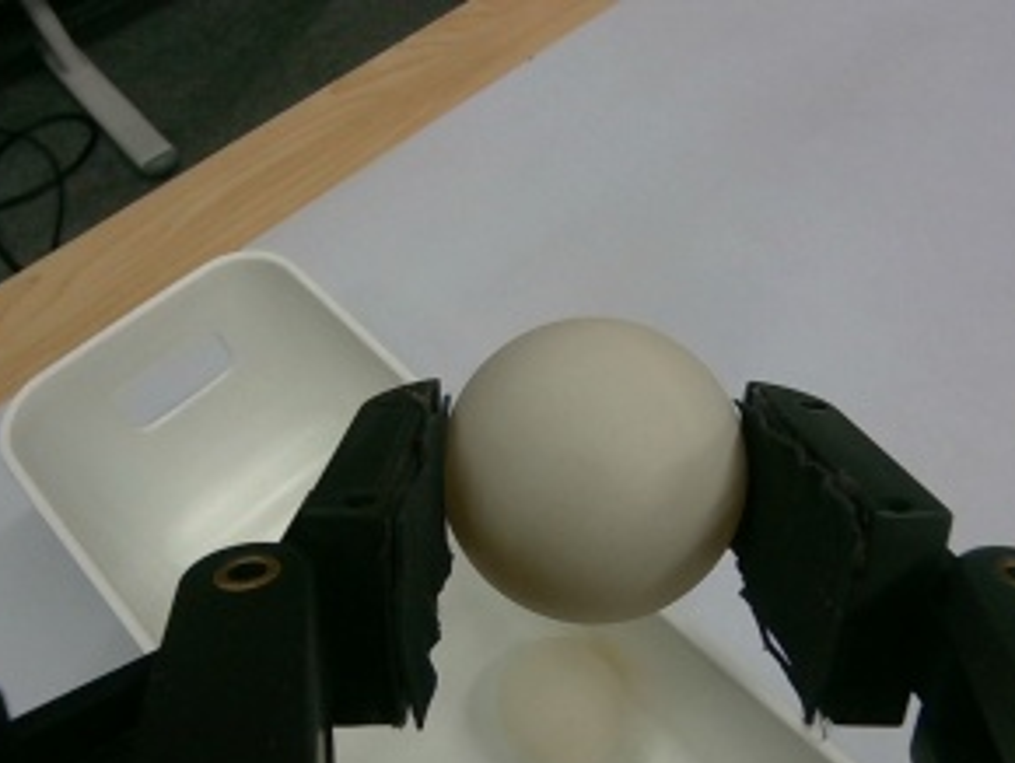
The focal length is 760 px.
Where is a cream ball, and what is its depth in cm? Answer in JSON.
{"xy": [593, 470], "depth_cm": 9.0}
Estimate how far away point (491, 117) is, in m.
0.414
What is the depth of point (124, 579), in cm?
22.3
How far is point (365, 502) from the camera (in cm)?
7.8
